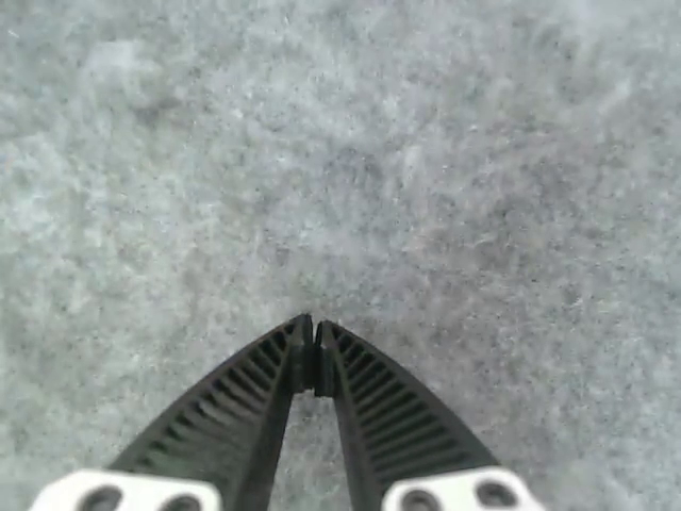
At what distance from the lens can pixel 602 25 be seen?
0.508 feet

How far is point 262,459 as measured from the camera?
3.45 inches

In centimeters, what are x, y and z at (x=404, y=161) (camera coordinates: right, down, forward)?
(1.6, -2.8, 14.4)

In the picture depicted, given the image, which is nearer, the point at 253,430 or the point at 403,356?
the point at 253,430

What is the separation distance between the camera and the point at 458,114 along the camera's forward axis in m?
0.147

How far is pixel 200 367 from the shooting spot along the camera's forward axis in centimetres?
13.2

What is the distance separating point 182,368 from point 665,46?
181 millimetres

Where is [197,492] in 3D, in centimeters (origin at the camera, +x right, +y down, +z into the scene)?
(-2.2, 3.5, 7.1)

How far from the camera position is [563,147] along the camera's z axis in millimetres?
149

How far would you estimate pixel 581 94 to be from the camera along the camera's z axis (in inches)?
5.97

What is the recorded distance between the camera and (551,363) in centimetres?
14.2

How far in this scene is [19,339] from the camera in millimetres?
128

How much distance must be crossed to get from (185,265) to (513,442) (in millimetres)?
106

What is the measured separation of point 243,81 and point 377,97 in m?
0.040

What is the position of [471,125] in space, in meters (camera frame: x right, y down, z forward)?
(0.037, -0.040, 0.147)

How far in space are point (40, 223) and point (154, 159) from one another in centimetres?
3.5

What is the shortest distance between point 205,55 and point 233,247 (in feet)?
0.186

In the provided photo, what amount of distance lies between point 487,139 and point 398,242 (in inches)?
1.67

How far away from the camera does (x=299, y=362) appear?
0.368 ft

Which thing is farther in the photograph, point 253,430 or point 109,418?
point 109,418

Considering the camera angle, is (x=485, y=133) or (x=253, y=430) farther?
(x=485, y=133)
